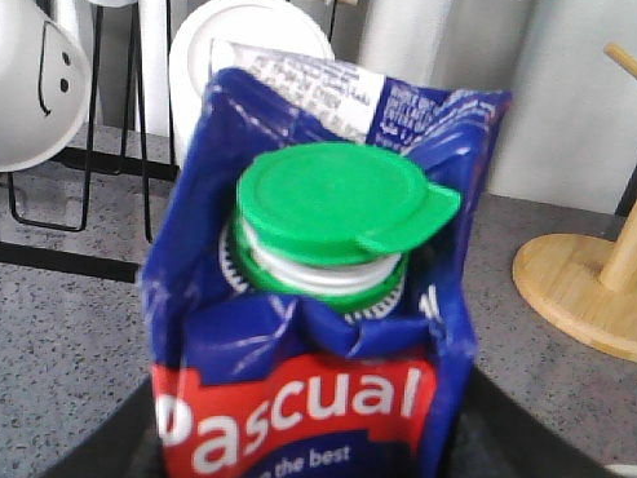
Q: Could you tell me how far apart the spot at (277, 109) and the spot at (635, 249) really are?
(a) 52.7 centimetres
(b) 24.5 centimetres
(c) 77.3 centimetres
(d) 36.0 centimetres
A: d
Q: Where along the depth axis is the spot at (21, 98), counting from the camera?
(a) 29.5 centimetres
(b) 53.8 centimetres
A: a
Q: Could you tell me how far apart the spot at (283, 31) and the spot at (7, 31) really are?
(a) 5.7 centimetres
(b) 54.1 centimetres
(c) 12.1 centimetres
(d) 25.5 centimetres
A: c
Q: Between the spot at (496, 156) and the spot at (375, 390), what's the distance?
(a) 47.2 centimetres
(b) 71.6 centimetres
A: a
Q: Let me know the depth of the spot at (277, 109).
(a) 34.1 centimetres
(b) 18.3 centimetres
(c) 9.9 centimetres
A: c
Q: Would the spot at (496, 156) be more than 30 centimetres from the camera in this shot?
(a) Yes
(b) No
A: a
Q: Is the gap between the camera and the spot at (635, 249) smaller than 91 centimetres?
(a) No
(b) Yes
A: b
